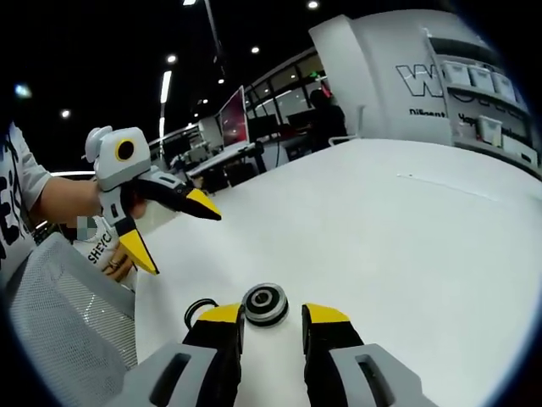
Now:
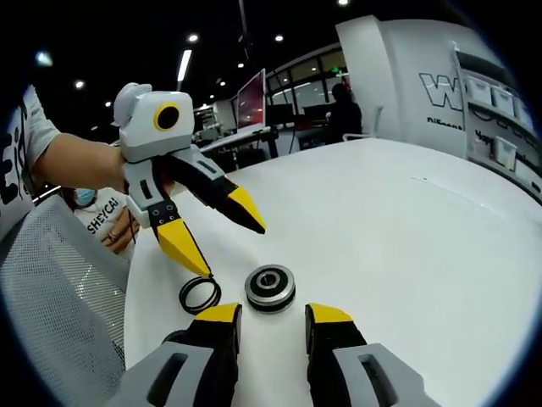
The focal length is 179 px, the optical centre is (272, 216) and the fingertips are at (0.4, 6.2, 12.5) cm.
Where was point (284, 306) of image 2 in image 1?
[278, 320]
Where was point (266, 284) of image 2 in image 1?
[260, 302]
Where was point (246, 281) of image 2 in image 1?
[243, 300]
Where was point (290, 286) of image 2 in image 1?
[282, 301]
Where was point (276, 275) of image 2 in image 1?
[268, 293]
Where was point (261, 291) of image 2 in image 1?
[256, 308]
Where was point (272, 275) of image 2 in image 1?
[264, 294]
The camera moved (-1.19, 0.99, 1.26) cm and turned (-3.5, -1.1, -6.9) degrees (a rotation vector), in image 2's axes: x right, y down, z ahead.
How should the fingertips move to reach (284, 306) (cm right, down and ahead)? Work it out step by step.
In image 1: (278, 320)
Lens distortion: too large to triangulate
Estimated depth ≈ 13.1 cm
Right of the camera ≈ 0.9 cm
Down from the camera ≈ 7.2 cm
Offset = (right, down, depth) - fingertips = (0.9, 7.2, 13.1) - (0.4, 6.2, 12.5) = (0.5, 1.0, 0.6) cm
Is that point where the fingertips would close? maybe
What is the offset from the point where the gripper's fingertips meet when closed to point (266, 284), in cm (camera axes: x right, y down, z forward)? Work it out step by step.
In image 1: (260, 302)
Lens distortion: too large to triangulate
Estimated depth ≈ 13.9 cm
Right of the camera ≈ -0.5 cm
Down from the camera ≈ 5.5 cm
Offset = (right, down, depth) - fingertips = (-0.5, 5.5, 13.9) - (0.4, 6.2, 12.5) = (-0.9, -0.7, 1.4) cm
Is that point where the fingertips would close? maybe
